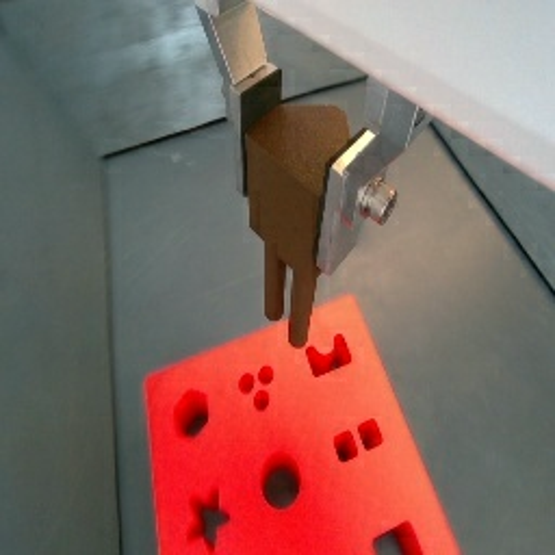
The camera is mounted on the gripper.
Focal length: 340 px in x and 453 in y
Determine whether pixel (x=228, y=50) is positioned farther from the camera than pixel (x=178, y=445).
no

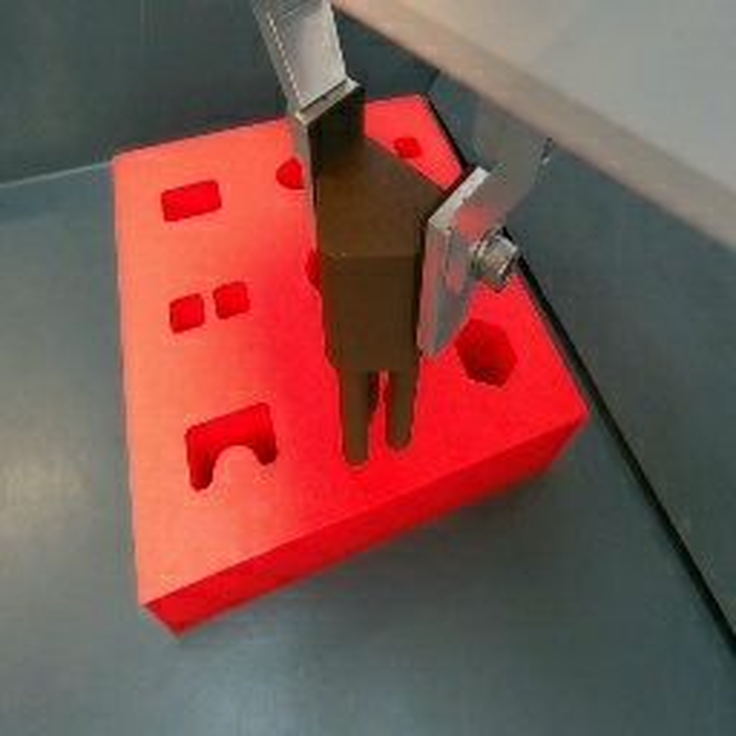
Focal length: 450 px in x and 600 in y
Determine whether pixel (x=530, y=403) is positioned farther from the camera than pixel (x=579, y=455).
no

